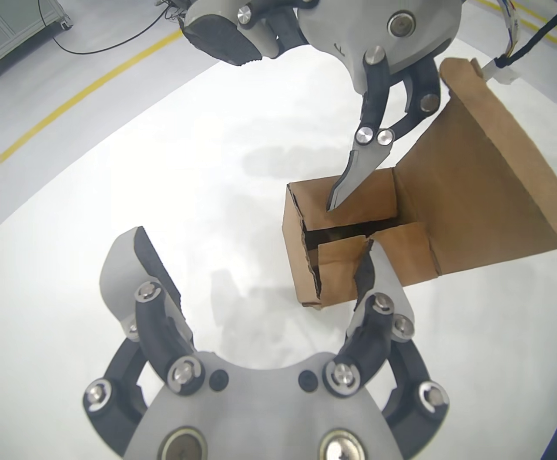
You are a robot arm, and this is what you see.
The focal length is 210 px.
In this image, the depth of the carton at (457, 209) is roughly 4.2 in.
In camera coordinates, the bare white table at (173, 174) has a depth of 9.6 in.
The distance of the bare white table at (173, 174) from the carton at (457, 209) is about 10.1 in.
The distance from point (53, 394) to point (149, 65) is 71.8 in.
